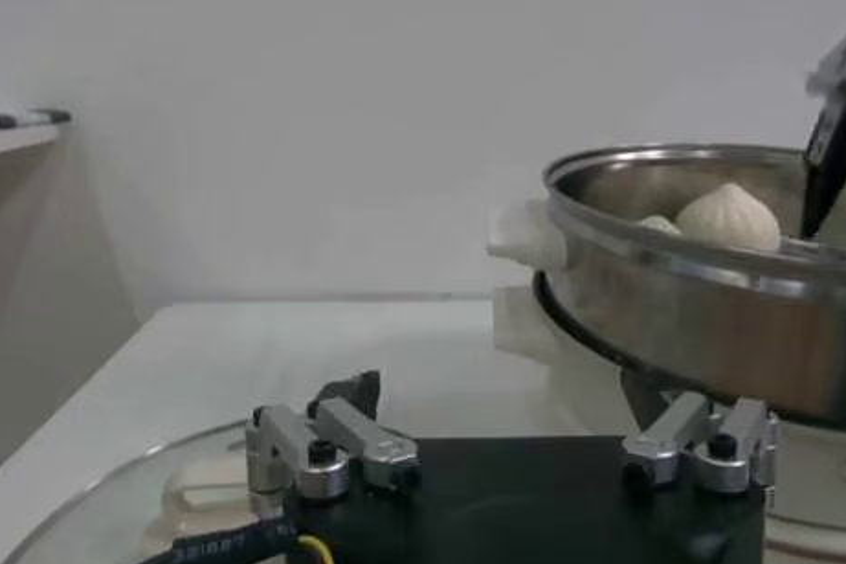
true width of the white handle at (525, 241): 0.041 meters
